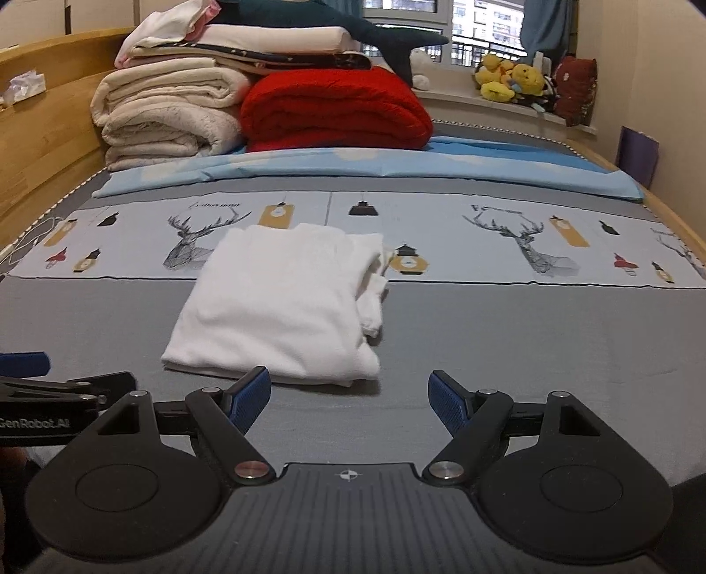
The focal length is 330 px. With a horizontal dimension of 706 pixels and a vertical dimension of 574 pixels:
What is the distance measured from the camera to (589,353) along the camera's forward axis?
348mm

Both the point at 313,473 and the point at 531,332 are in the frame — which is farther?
the point at 531,332

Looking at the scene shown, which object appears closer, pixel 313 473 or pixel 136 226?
pixel 313 473

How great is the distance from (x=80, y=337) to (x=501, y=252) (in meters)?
0.692

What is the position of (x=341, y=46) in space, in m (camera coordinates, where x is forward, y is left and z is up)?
(0.790, 0.027, 0.759)

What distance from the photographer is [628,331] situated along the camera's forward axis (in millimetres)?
372

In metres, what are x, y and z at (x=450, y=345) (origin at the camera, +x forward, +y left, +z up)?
(0.371, -0.117, -0.057)

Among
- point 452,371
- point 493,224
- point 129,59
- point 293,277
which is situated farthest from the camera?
point 129,59

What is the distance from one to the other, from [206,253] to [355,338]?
343 millimetres

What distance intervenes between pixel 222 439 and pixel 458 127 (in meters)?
1.475

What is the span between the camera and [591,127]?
1.167 metres

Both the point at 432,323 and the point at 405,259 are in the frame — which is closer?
the point at 432,323

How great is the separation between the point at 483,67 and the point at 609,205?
1061 millimetres

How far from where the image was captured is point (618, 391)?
29.7cm

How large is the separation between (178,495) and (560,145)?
5.644ft

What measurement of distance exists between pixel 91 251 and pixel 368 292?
59.7 centimetres

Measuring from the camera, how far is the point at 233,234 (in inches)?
18.65

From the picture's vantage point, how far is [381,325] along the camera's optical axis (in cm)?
39.8

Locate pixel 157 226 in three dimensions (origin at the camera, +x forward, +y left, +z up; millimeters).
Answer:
(604, 408, 149)

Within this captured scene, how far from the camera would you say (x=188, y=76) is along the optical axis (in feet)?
2.571

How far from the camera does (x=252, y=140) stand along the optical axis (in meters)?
0.925

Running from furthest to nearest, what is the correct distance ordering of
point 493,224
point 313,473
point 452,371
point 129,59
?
point 129,59, point 493,224, point 452,371, point 313,473

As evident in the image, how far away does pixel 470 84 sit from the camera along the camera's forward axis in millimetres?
1764
